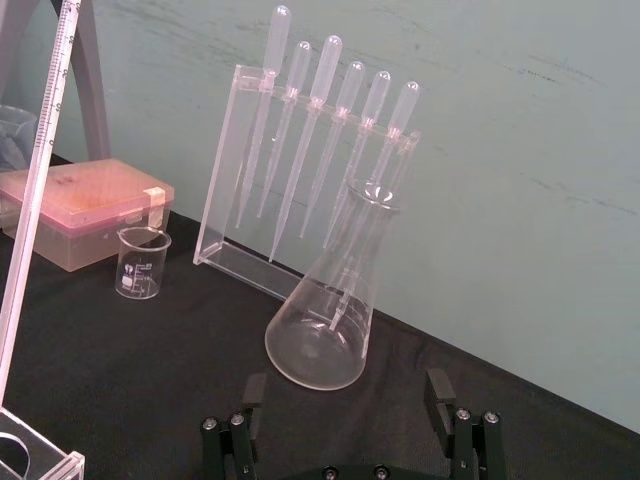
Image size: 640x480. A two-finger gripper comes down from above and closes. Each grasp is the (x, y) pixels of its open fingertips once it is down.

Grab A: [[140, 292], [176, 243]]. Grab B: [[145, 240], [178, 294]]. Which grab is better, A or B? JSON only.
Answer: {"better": "B", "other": "blocked"}

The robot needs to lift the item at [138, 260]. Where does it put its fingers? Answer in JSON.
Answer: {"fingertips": [[100, 263], [179, 270]]}

